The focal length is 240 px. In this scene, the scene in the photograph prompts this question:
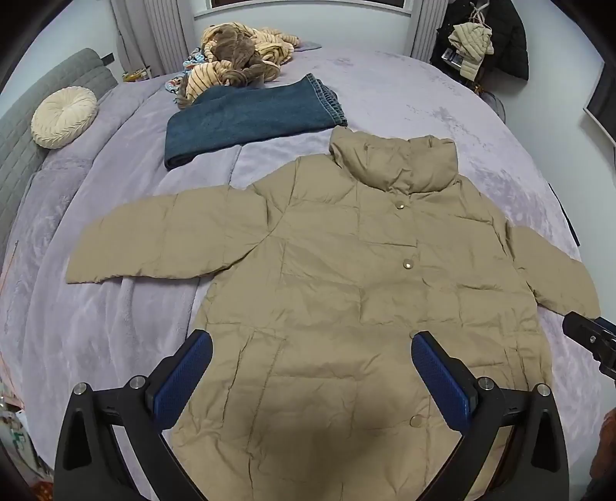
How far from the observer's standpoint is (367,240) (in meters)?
0.311

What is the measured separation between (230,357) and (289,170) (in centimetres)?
31.4

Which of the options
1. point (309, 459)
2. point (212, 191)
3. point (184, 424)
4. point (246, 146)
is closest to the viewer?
point (309, 459)

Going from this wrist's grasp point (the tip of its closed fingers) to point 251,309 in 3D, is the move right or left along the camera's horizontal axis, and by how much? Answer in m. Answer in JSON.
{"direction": "left", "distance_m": 0.073}

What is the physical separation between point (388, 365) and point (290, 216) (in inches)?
9.49

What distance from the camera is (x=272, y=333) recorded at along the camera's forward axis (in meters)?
0.270

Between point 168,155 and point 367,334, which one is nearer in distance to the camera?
point 367,334

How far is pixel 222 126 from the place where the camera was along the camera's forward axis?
485 mm

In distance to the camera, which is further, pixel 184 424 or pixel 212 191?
pixel 212 191

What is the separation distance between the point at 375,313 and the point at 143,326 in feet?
1.128

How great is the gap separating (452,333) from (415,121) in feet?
1.604

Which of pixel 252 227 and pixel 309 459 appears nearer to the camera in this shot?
pixel 309 459

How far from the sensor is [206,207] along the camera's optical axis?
1.209 feet

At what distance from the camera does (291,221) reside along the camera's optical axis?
0.342 m

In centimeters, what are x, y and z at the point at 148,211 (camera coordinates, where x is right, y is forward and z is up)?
(-33.3, 40.4, 10.8)

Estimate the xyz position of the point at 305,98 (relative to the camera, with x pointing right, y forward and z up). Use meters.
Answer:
(-0.009, 0.491, 0.413)

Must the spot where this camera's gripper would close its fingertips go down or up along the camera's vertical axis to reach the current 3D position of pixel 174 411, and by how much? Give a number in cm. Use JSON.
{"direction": "down", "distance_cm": 2.0}

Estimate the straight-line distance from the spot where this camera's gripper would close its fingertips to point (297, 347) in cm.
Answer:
14.0

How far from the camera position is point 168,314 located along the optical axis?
311 millimetres

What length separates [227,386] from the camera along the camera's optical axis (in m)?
0.245

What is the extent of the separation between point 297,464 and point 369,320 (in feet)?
0.619

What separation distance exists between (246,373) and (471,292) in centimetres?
30.0

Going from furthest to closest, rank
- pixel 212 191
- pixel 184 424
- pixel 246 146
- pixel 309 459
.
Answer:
pixel 246 146, pixel 212 191, pixel 184 424, pixel 309 459

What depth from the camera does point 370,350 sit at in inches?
9.38

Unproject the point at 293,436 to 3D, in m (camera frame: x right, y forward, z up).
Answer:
(-0.017, 0.211, -0.189)

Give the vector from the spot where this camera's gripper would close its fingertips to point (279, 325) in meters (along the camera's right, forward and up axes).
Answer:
(-0.035, 0.144, -0.038)

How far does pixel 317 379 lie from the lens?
0.771ft
